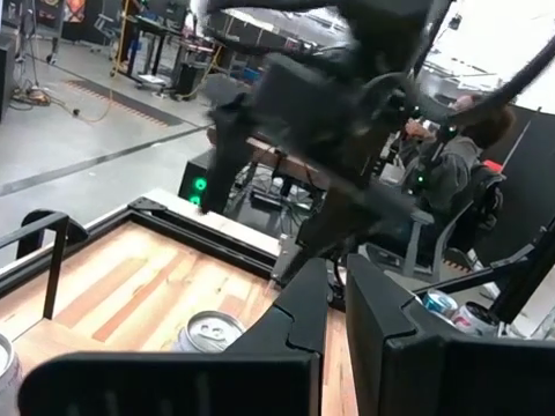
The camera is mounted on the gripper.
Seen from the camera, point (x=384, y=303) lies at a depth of 0.07 meters.
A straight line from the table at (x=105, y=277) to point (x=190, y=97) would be 5.51 meters long.
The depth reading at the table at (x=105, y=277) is 0.59 meters.
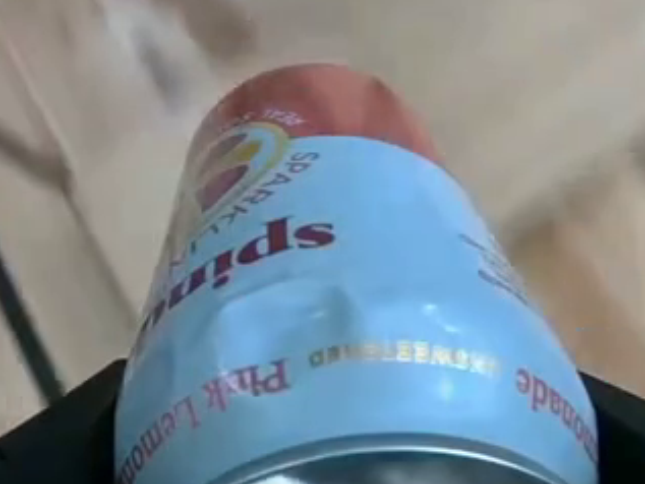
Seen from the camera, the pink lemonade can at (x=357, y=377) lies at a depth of 0.07 meters.
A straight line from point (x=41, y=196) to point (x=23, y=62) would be 0.12 meters long.
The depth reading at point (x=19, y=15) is 0.55 meters.
